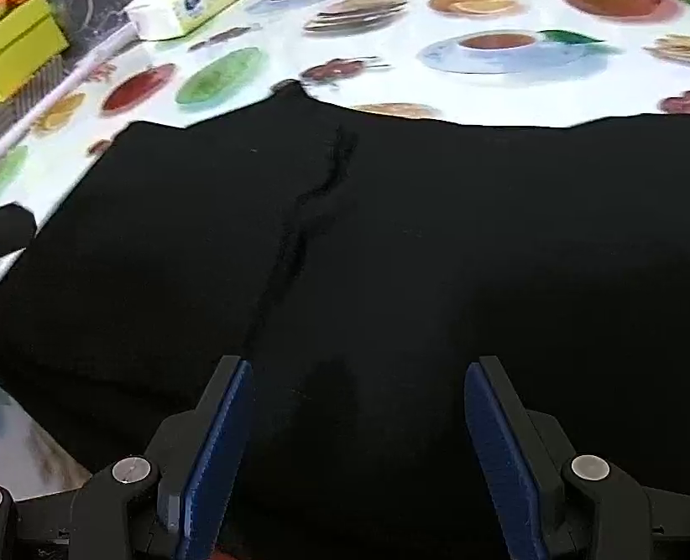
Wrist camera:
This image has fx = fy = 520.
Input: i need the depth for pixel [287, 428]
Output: about 16.1 cm
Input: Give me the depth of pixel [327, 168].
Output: about 24.1 cm
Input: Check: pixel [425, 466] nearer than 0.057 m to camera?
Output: no
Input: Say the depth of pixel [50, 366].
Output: about 20.9 cm
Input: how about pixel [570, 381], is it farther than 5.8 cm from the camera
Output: yes
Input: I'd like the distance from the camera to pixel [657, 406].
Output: about 12.5 cm
